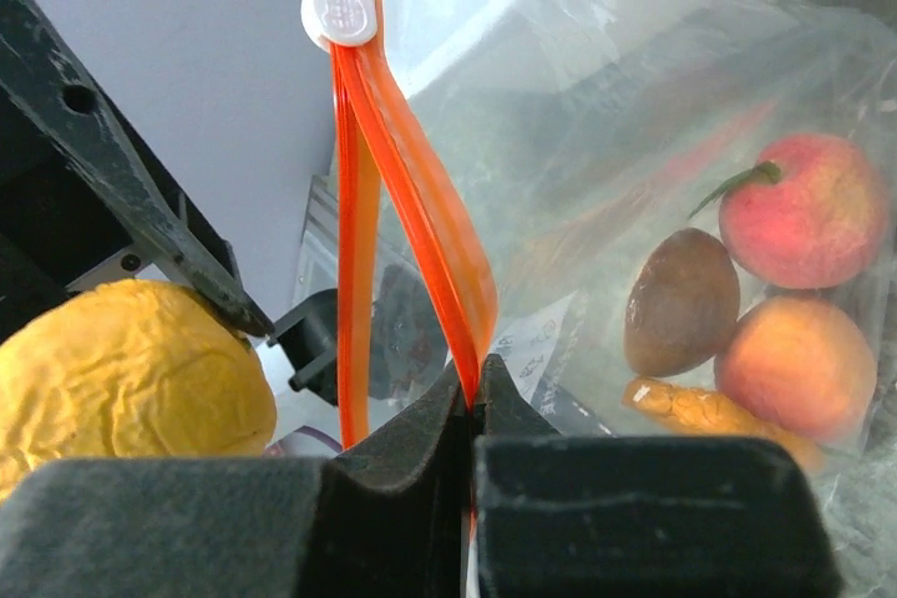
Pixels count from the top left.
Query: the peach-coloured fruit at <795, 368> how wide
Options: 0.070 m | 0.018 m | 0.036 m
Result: 0.070 m
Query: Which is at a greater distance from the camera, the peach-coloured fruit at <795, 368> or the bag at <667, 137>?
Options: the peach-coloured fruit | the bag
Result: the bag
